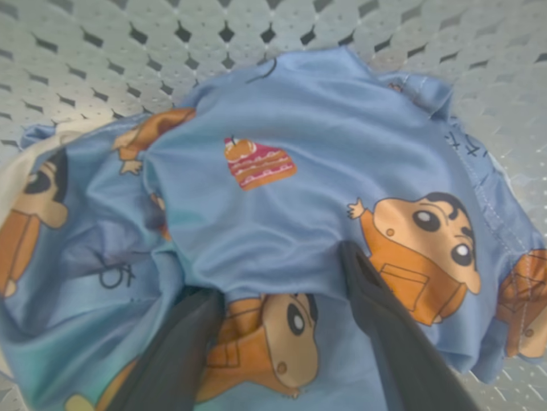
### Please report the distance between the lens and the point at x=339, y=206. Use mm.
95 mm

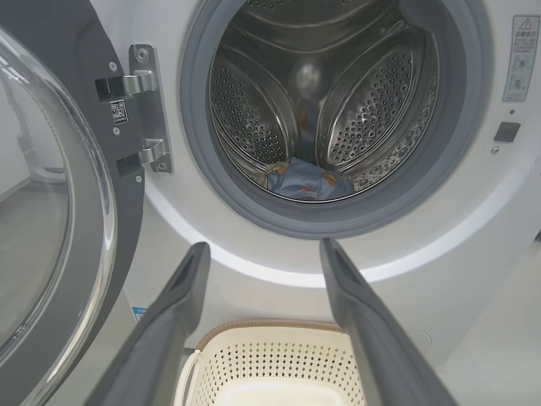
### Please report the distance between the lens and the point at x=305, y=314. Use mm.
461 mm

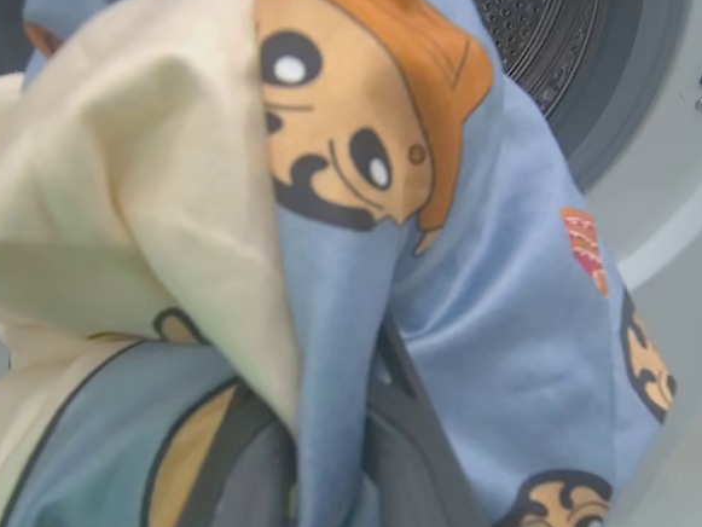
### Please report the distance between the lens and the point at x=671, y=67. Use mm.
361 mm

